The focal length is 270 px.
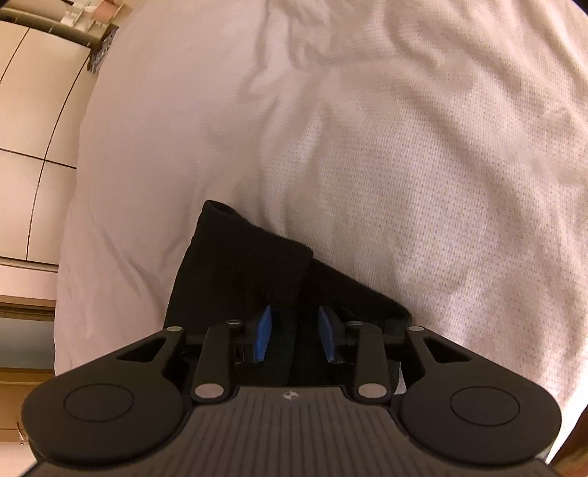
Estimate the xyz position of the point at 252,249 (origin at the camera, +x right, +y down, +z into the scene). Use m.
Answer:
(-0.024, 0.001, 0.159)

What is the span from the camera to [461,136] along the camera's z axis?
120mm

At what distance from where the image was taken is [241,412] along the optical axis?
0.05 metres

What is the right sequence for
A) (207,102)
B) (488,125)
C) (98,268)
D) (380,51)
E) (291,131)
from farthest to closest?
(98,268) > (207,102) > (291,131) > (380,51) > (488,125)

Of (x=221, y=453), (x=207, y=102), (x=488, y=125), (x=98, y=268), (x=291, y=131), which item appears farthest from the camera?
(x=98, y=268)

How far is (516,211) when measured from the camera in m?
0.10

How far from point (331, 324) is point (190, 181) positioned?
226 millimetres

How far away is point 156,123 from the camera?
28.6cm

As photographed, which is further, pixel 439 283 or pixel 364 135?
pixel 364 135

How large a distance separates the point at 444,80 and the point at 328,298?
0.15 meters

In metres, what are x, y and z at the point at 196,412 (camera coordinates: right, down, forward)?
(-0.021, 0.035, 0.049)

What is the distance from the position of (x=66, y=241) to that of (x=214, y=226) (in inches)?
42.93

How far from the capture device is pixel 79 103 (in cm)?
111.5

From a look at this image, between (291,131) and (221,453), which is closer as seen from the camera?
(221,453)

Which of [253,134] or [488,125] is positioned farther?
[253,134]

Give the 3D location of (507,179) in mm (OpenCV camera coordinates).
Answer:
(109, -35, 105)

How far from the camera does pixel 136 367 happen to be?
6.0cm

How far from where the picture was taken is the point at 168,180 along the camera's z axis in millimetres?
282

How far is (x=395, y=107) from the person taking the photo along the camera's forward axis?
14.5 centimetres

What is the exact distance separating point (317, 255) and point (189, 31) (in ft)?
1.17

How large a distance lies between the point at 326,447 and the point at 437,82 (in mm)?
182

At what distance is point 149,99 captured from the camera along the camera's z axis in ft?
0.95

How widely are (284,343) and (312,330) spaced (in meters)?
0.02
